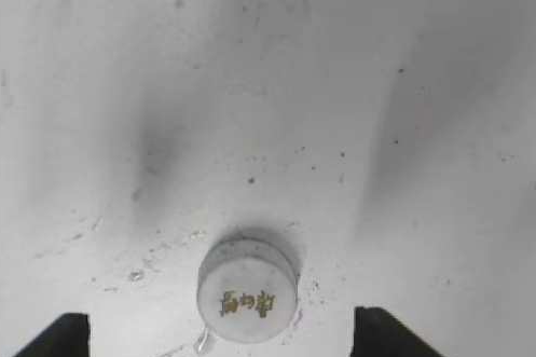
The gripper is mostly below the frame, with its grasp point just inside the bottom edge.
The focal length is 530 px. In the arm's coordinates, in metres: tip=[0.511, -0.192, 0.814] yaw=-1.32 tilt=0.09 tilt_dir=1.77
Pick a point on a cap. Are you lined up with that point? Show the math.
Cap: pixel (247, 289)
Spot straight below the gripper: (229, 290)
Gap right in the picture ≈ 0.005 m
Gap up in the picture ≈ 0.001 m
Picture right, in the arm's axes = (cos(yaw), sin(yaw)) = (cos(-1.32), sin(-1.32)) = (0.248, -0.969)
Picture up, in the arm's axes = (-sin(yaw), cos(yaw)) = (0.969, 0.248)
Move = gap right · picture right + gap up · picture up = 0.005 · (0.248, -0.969) + 0.001 · (0.969, 0.248) = (0.002, -0.005) m
Target = tip + move = (0.511, -0.192) + (0.002, -0.005) = (0.513, -0.197) m
Distance to move = √(0.002² + (-0.005)²) = 0.005 m
Lined up (within 0.02 m)? 0.005 < 0.02, so yes
